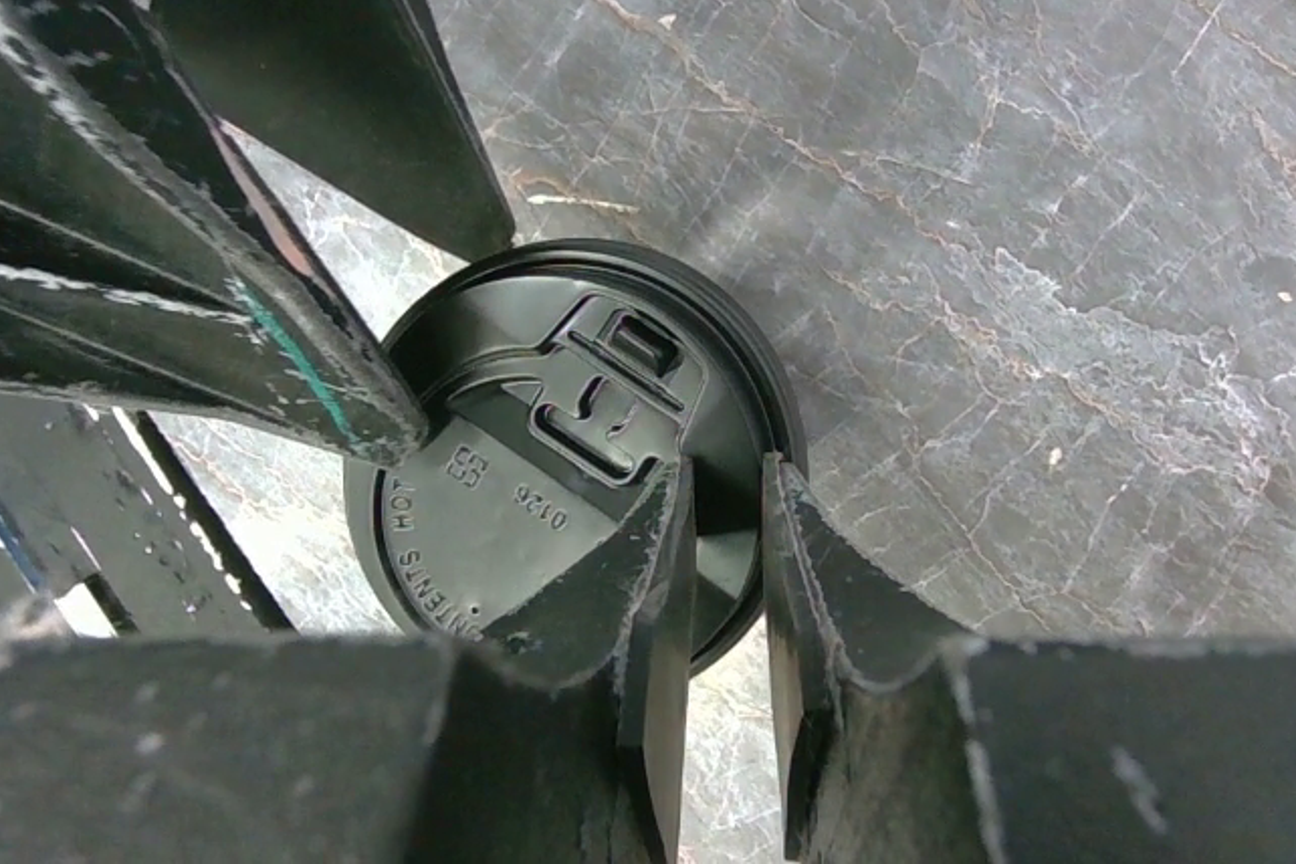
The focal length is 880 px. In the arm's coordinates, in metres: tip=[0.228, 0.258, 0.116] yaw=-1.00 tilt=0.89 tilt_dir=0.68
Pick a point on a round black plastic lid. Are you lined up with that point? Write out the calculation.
Round black plastic lid: pixel (584, 360)
Going straight down, the gripper lands at: (732, 477)
Error right in the picture ~ -0.026 m
Error up in the picture ~ 0.021 m
Picture right, in the arm's axes = (cos(yaw), sin(yaw)) = (cos(-1.00), sin(-1.00)) = (0.540, -0.841)
Picture up, in the arm's axes = (-sin(yaw), cos(yaw)) = (0.841, 0.540)
Move = error right * picture right + error up * picture up = -0.026 * (0.540, -0.841) + 0.021 * (0.841, 0.540) = (0.004, 0.033) m
New position = tip + move = (0.228, 0.258) + (0.004, 0.033) = (0.232, 0.291) m
Length of the move = sqrt(0.004**2 + 0.033**2) = 0.033 m
Lined up (within 0.02 m)? 0.033 >= 0.02, so no
